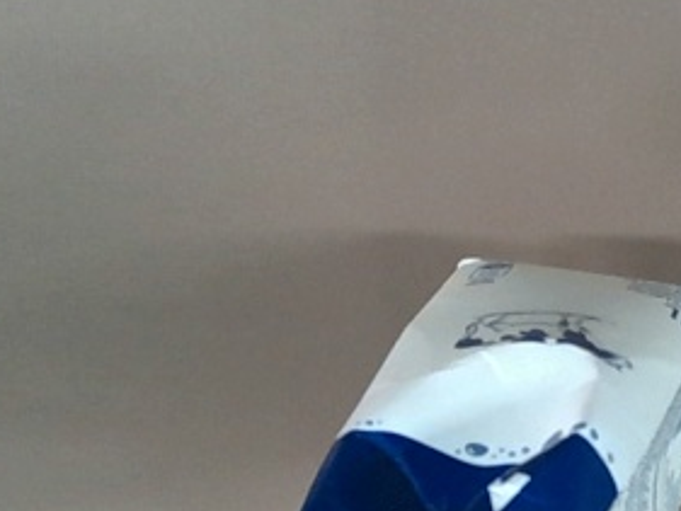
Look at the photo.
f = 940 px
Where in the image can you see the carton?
(507, 507)
